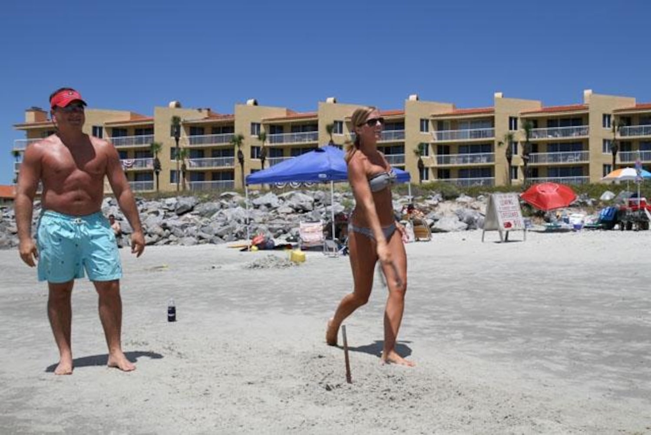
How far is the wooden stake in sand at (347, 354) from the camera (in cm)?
434.0
